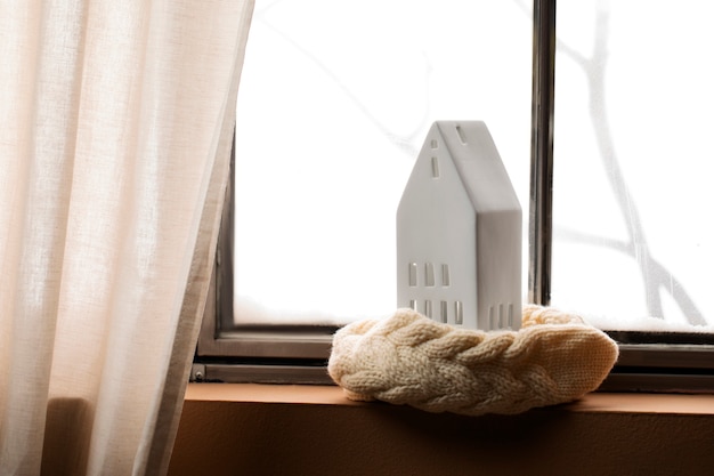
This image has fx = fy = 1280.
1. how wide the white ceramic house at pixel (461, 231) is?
Around 0.108 m, I'd say.
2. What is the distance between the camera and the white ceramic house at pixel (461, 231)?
Estimated at 1.111 m.
